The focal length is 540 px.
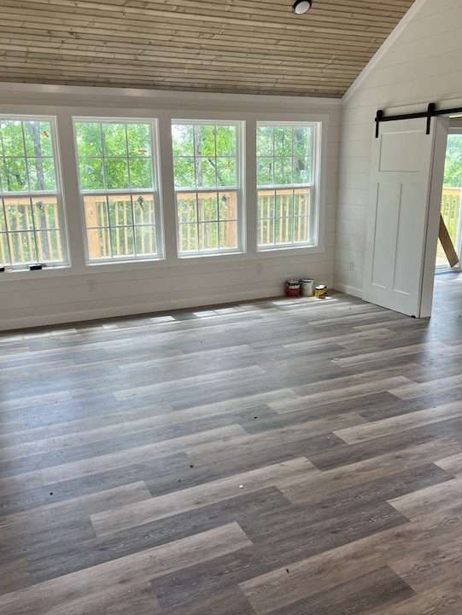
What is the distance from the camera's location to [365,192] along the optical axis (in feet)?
20.5

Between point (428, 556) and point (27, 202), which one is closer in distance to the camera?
point (428, 556)

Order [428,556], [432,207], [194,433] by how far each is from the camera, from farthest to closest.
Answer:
[432,207], [194,433], [428,556]

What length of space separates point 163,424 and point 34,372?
1.47 meters

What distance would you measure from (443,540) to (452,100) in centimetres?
406

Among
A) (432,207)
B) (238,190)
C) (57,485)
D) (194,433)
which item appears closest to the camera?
(57,485)

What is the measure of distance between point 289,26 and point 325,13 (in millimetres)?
343

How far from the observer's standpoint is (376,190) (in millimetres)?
5947

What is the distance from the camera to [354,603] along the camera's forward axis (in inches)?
79.0

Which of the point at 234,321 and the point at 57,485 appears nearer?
the point at 57,485

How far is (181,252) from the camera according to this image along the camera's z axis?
6182mm

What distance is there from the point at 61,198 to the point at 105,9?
1.85 metres

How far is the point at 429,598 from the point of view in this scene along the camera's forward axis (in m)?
2.02

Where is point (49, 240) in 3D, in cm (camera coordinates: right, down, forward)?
(-187, -70, 559)

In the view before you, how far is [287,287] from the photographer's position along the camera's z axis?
21.9 ft

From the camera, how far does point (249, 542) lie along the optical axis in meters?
2.35

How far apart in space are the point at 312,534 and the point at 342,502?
0.96 ft

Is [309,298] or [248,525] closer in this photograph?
[248,525]

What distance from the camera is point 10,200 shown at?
5344mm

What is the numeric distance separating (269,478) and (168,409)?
106 cm

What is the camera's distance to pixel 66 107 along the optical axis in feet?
17.3

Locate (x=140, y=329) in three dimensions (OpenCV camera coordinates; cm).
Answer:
(-91, 22, 544)

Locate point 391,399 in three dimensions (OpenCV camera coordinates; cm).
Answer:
(112, 64, 372)
